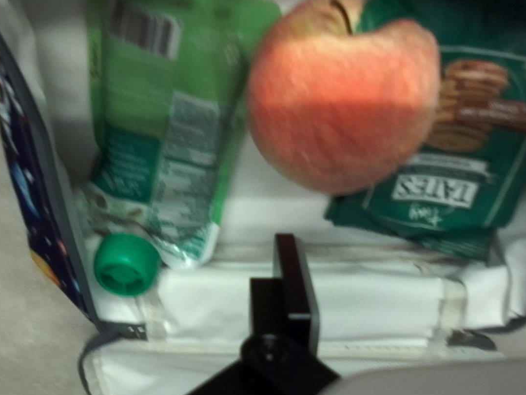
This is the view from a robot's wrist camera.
**Question:** distance from the green cookie bag at [475, 163] to the green pouch at [162, 142]?
**Answer:** The green cookie bag and the green pouch are 5.6 inches apart.

**Question:** distance from the green cap at [126, 264] to the peach-red apple at [343, 105]?
**Answer:** The green cap and the peach-red apple are 4.8 inches apart.

**Question:** What would you say the width of the green cap is?
**Answer:** The true width of the green cap is 1.2 inches.

**Question:** distance camera the green cookie bag
**Answer:** The camera sees the green cookie bag at a depth of 9.3 inches.

**Question:** Compute the depth of the peach-red apple in camera coordinates.
**Answer:** Along the camera's viewing axis, the peach-red apple is 6.9 inches out.

